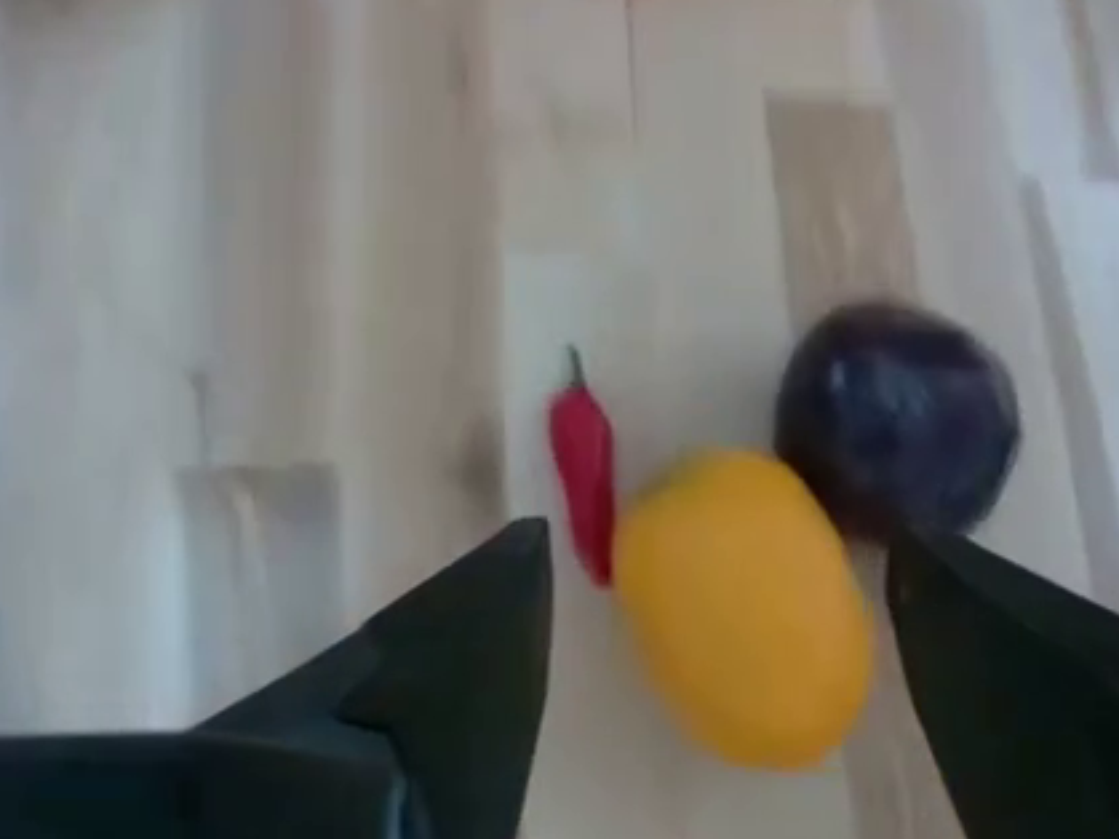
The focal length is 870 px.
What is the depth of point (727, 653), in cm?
19.0
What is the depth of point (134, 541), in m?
0.212
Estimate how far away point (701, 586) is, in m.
0.195
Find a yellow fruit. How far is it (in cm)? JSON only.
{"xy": [741, 602], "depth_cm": 19.1}
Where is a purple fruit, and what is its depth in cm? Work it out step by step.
Pixel: (898, 423)
Opposite edges: (782, 374), (1006, 476)
Apparent span = √((1006 - 782)² + (476 - 374)²) = 246 px
Actual span ≈ 6.1 cm
Depth = focal length · actual span / apparent span = 870 · 6.1 / 246 = 21.6 cm
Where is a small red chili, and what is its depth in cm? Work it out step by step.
Pixel: (583, 468)
Opposite edges: (574, 348), (590, 577)
Apparent span = √((590 - 574)² + (577 - 348)²) = 230 px
Actual span ≈ 6.5 cm
Depth = focal length · actual span / apparent span = 870 · 6.5 / 230 = 24.6 cm
